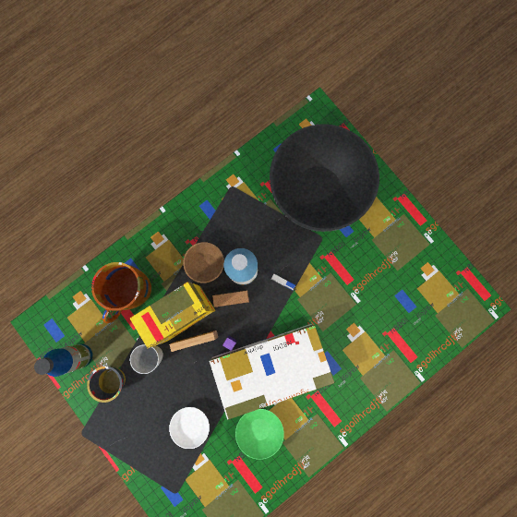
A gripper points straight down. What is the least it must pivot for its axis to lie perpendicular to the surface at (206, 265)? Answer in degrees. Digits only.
0

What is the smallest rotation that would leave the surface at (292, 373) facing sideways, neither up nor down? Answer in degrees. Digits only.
90

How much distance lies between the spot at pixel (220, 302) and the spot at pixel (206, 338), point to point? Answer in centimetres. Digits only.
9

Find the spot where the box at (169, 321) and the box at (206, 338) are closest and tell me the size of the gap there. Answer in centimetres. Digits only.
1

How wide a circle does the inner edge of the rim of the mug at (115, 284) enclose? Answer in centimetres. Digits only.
9

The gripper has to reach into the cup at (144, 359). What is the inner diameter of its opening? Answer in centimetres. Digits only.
6

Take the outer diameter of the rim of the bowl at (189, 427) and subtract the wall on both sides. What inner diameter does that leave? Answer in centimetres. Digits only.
8

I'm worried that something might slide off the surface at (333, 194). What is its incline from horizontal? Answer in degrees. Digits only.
0

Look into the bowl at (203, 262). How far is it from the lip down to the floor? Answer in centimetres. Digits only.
4

